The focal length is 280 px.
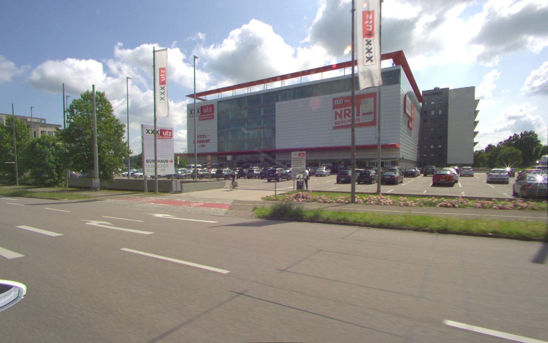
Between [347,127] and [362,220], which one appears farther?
[347,127]

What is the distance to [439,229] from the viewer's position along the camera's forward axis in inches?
308

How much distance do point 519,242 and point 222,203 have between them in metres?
13.0

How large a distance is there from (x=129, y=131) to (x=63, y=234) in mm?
32966

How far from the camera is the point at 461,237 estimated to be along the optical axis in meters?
7.26

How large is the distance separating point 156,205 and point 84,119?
20.0 metres

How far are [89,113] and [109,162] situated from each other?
17.4 feet

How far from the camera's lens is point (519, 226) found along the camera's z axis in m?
7.56

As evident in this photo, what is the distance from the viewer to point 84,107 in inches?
1113

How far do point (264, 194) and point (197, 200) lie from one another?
5.41m

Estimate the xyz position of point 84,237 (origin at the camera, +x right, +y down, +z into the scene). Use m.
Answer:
(-4.98, 1.54, 7.35)

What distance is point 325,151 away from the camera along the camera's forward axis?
77.4 meters

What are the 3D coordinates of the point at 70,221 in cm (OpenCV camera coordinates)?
(-765, 159, 1050)

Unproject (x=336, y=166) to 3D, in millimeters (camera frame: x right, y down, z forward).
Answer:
(17421, -2718, 78832)

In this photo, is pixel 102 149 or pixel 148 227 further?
pixel 102 149

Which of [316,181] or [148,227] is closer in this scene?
[148,227]

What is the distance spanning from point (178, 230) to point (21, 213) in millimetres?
9525

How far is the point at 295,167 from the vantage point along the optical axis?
21950 mm

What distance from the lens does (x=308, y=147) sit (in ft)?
244

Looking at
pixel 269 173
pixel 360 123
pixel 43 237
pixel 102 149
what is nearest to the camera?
pixel 43 237

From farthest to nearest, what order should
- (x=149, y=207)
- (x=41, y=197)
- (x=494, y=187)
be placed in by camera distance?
(x=494, y=187)
(x=41, y=197)
(x=149, y=207)

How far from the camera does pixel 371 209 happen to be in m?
12.0

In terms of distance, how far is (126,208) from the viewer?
1539 centimetres
